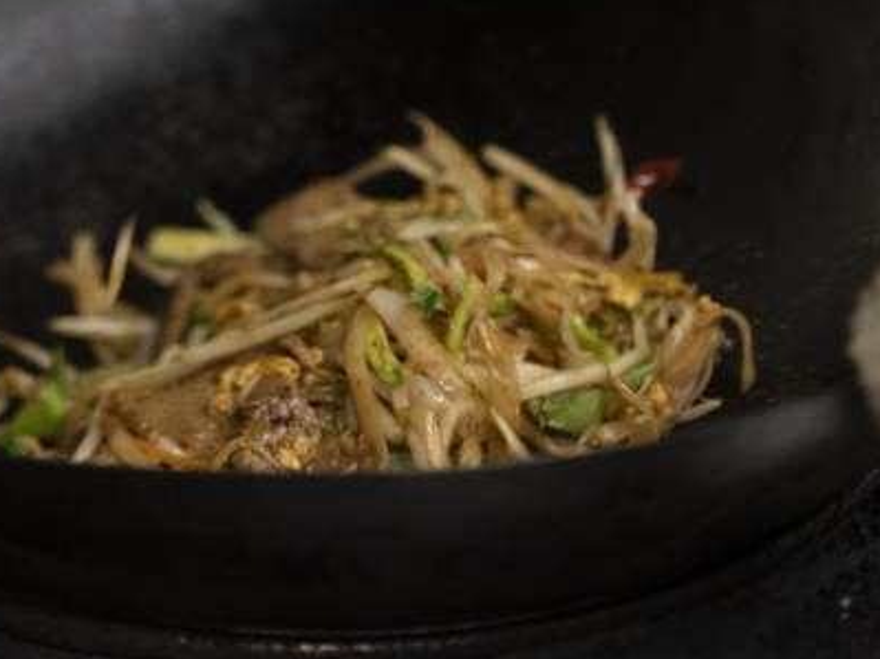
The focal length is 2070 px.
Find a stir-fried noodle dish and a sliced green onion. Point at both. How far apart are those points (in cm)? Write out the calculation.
Stir-fried noodle dish: at (373, 329), depth ≈ 55.5 cm
Sliced green onion: at (572, 411), depth ≈ 54.2 cm
Gap in the image plane ≈ 5.6 cm
Depth gap = 55.5 − 54.2 = 1.3 cm
Distance = √(gap in the image plane² + depth gap²) = √(5.6² + 1.3²) = 5.7 cm
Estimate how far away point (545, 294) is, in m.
0.576
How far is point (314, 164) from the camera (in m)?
0.691
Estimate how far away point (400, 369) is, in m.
0.546
